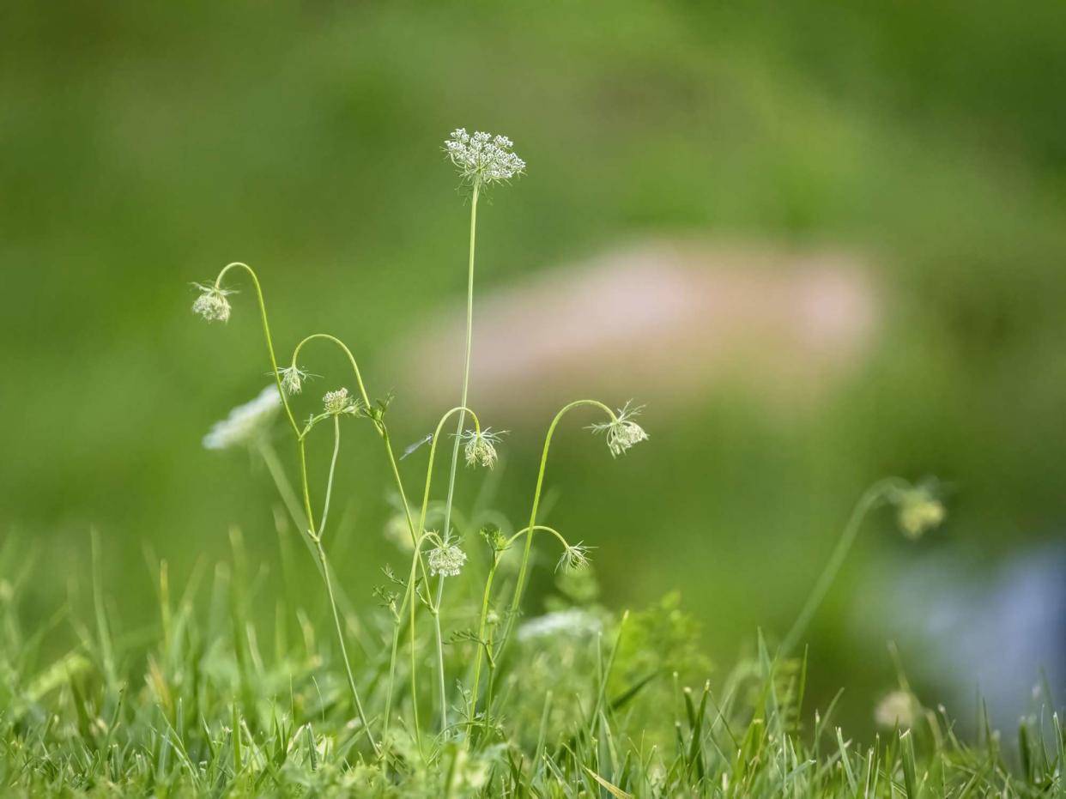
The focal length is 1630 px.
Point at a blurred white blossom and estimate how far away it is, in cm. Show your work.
Position in the image: (245, 420)
Opposite edges: (206, 447), (280, 396)
Size in pixels = sqrt((280 - 206)^2 + (447 - 396)^2) = 90 px
Actual size: about 5.1 cm
Depth = focal length * actual size / size in pixels = 1630 * 5.1 / 90 = 92.4 cm
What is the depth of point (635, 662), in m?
1.044
